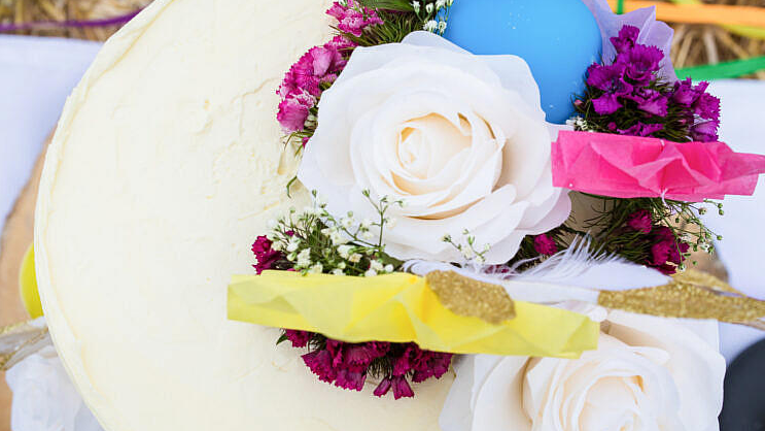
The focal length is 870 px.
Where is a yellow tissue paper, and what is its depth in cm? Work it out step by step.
Position in the image: (401, 315)
Edges: (227, 293), (594, 340)
Span in pixels = √((594 − 227)² + (340 − 293)²) = 370 px
Physical span ≈ 10.2 cm
Distance = focal length × physical span / span in pixels = 870 × 10.2 / 370 = 24.0 cm
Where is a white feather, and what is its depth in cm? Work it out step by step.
Position in the image: (560, 276)
Edges: (404, 266), (667, 280)
Span in pixels = √((667 − 404)² + (280 − 266)²) = 263 px
Physical span ≈ 7.6 cm
Distance = focal length × physical span / span in pixels = 870 × 7.6 / 263 = 25.1 cm
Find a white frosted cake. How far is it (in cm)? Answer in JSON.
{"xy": [182, 245], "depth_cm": 31.2}
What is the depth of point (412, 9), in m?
0.28
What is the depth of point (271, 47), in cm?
33.0
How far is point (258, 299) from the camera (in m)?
0.24
